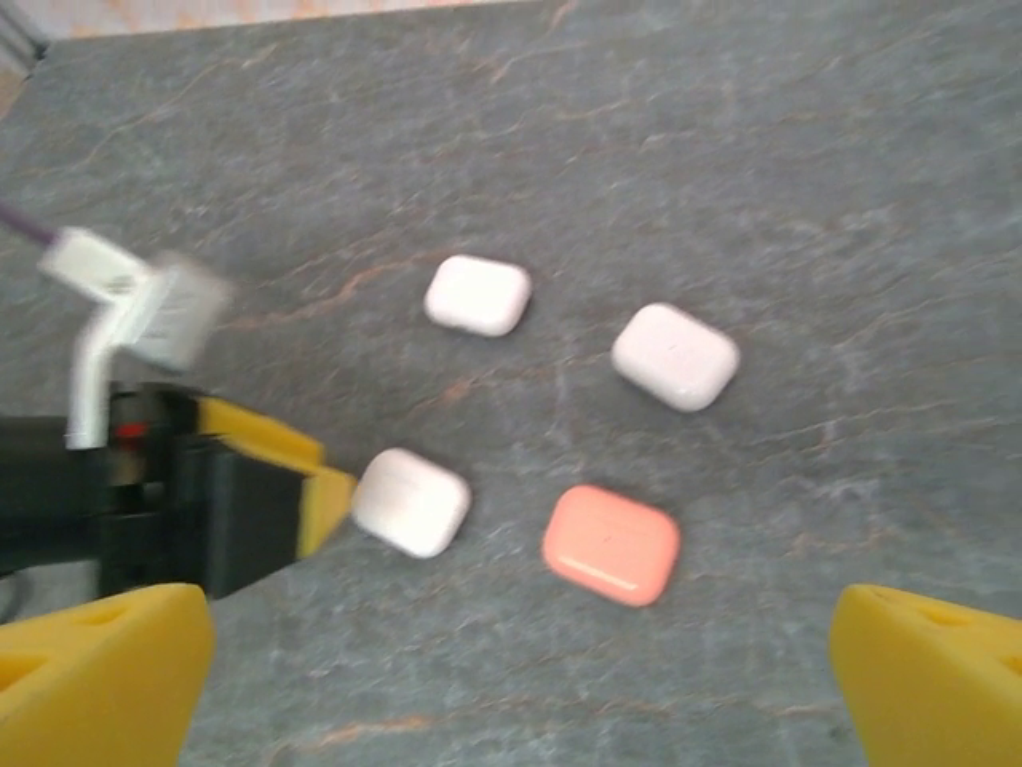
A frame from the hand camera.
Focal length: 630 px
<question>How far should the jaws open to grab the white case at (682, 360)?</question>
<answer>0.057 m.</answer>
